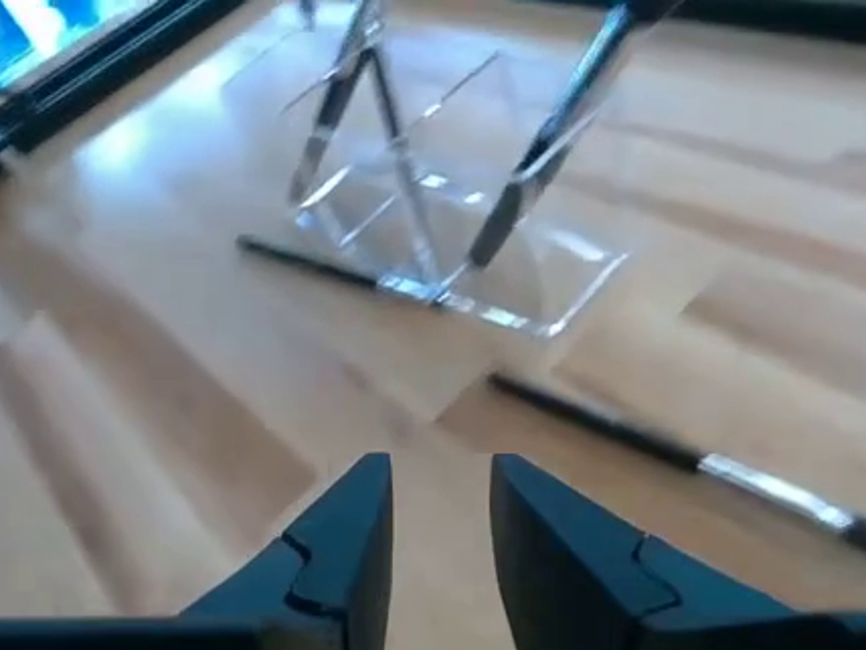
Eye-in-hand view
pointing at the thin dark-handled makeup brush located at (864, 533): required horizontal and vertical move
Answer in centimetres. -> Right by 12.0 centimetres / down by 5.0 centimetres
What is the projected distance from the fingertips to the thin dark-handled makeup brush located at (864, 533) along the approach direction, in centimetres? -> Roughly 5.5 centimetres
